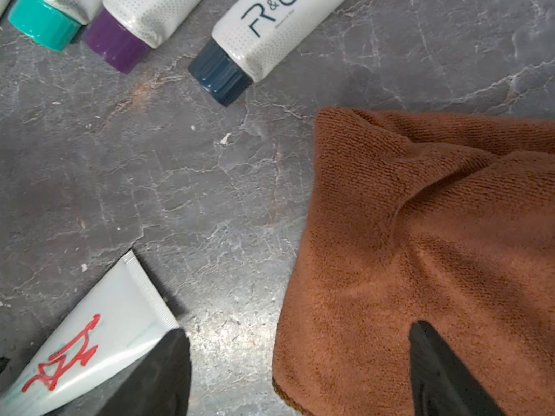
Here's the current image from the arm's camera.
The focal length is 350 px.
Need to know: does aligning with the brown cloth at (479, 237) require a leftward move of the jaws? No
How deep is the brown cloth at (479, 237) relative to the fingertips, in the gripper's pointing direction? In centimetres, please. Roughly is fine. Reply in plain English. The forward offset of the brown cloth at (479, 237) from the gripper's fingertips along the approach axis is 6 centimetres.
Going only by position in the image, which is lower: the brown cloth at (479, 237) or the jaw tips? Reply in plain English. The jaw tips are lower in the image.
